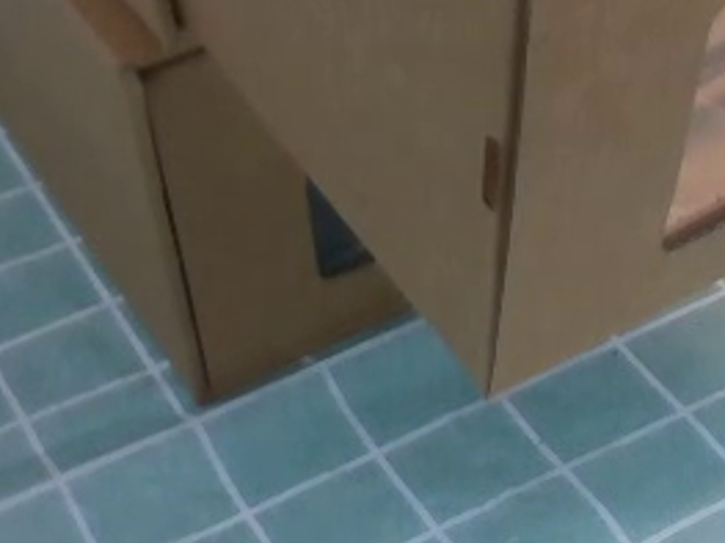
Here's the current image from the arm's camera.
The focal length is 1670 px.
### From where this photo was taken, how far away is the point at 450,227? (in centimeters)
36.2 centimeters

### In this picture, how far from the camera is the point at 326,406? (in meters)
0.557 meters

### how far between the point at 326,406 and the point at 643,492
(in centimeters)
11.0 centimeters

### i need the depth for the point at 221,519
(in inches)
20.7 inches

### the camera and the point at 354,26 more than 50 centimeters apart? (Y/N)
N

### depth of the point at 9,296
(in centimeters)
61.7 centimeters

